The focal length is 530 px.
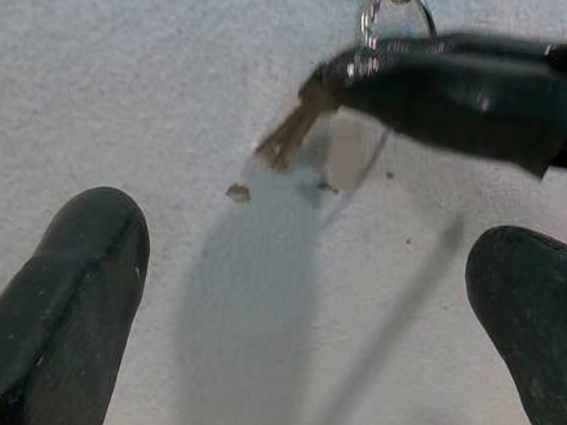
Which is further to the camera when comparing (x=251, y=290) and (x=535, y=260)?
(x=251, y=290)

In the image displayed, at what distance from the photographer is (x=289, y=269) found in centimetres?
20.0

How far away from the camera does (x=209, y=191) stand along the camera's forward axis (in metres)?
0.174

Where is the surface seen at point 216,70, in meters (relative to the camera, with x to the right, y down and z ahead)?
(-0.020, -0.043, 0.157)

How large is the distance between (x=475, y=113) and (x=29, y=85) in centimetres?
11.6

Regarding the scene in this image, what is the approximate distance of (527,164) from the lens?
132 millimetres

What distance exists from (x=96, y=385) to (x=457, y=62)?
0.107 m

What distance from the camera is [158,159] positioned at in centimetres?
16.2

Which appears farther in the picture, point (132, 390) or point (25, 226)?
point (132, 390)

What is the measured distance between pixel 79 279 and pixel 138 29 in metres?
0.098

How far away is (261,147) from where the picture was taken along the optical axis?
0.568ft

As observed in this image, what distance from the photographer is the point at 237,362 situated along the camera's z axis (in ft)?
0.688

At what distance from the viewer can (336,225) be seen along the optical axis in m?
0.199

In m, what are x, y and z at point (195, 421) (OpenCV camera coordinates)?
(-0.036, 0.086, 0.215)

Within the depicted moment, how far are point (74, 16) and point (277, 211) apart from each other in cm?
8.9

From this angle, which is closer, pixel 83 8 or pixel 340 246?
pixel 83 8

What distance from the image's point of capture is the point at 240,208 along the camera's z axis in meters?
0.181

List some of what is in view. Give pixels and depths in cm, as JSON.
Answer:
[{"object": "brass key", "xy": [289, 136], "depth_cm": 17.5}]
